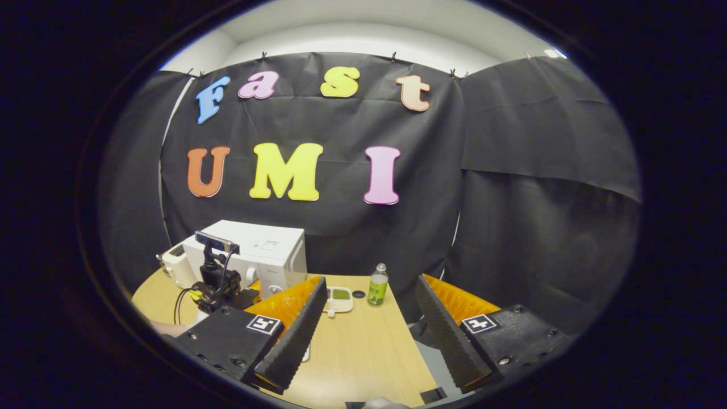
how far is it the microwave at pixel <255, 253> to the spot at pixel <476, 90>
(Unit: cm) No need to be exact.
around 136cm
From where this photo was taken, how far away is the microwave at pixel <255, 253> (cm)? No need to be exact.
around 47cm
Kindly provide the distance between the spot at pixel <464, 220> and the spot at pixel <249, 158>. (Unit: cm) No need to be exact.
around 121cm
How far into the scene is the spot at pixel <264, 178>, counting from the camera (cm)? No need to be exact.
around 78cm
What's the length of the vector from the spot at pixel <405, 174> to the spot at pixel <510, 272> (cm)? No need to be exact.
around 75cm
